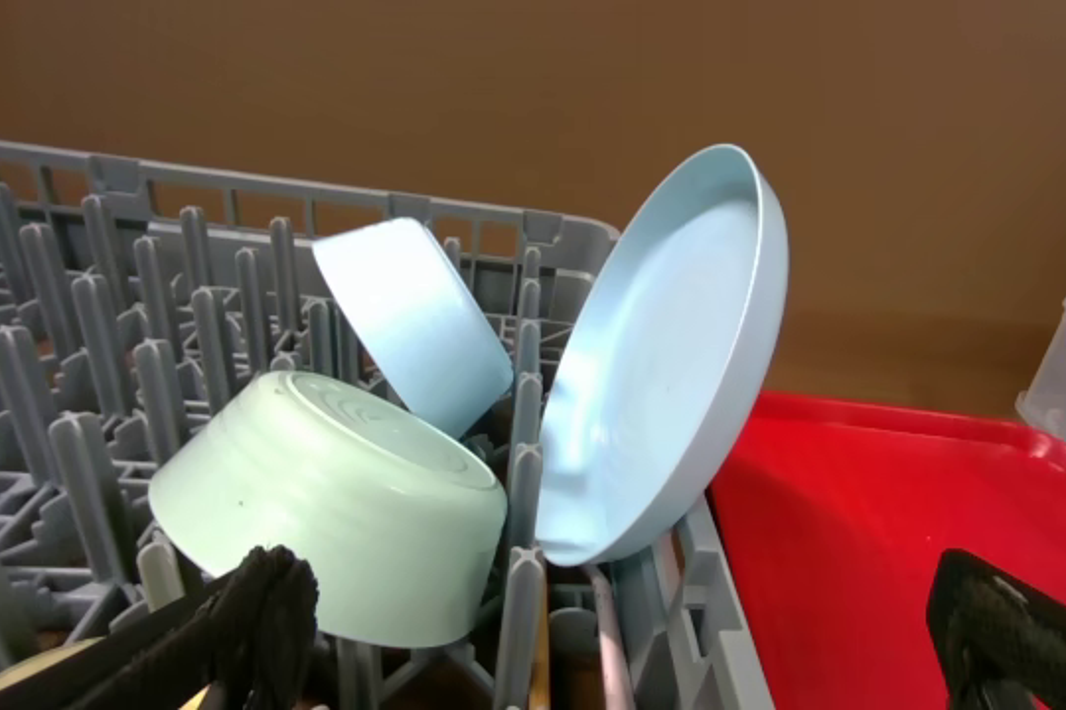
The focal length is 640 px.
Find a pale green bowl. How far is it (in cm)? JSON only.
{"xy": [316, 472], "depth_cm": 18.1}
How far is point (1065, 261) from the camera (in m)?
0.707
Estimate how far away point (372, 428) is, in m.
0.211
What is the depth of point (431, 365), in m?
0.273
